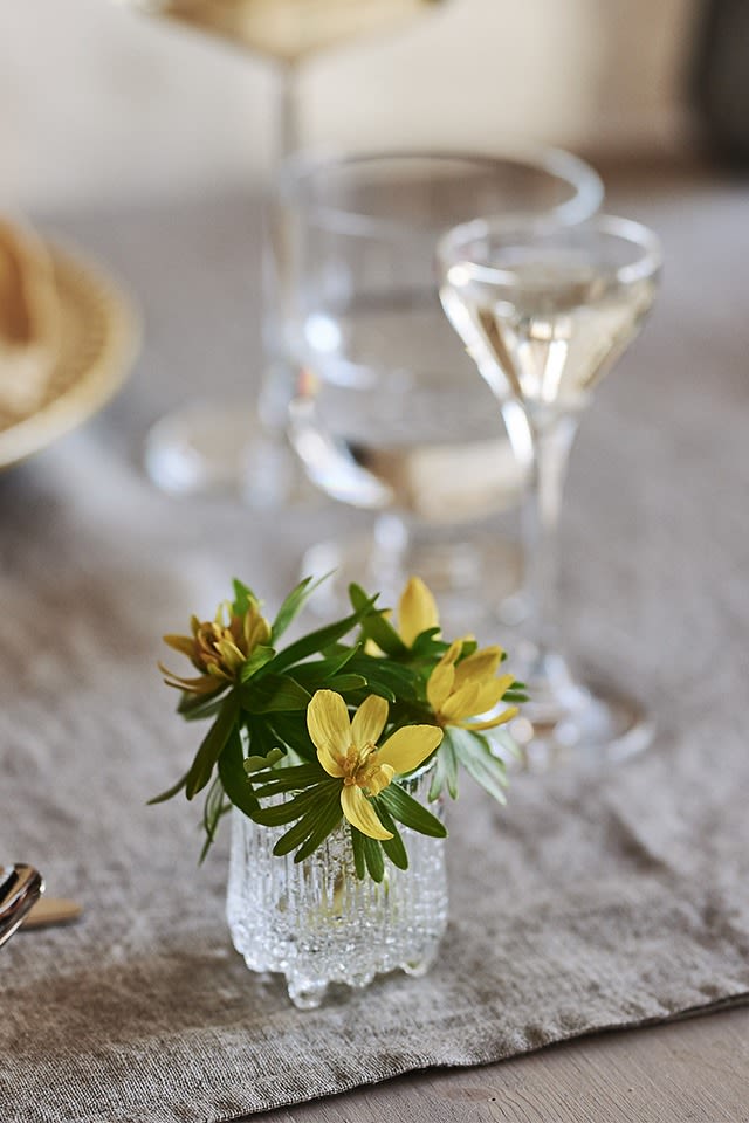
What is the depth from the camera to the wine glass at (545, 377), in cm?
85.0
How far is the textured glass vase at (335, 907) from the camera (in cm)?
74.6
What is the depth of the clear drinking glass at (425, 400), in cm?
96.1
